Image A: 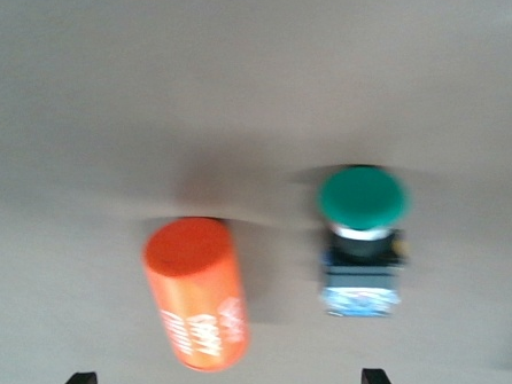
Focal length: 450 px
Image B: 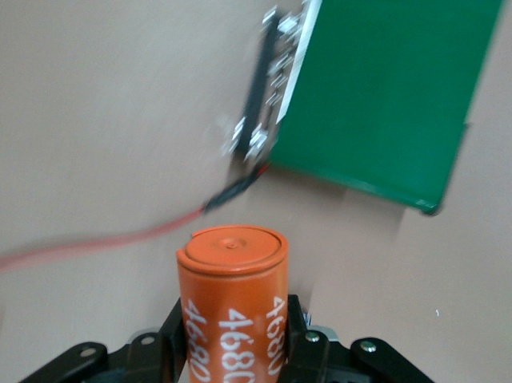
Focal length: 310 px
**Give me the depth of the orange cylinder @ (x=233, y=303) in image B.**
The orange cylinder @ (x=233, y=303) in image B sits about 10.7 centimetres away.

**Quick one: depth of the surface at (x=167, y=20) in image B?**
Depth: 26.5 centimetres.

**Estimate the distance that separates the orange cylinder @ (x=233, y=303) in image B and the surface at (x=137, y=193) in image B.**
Roughly 19.7 centimetres.

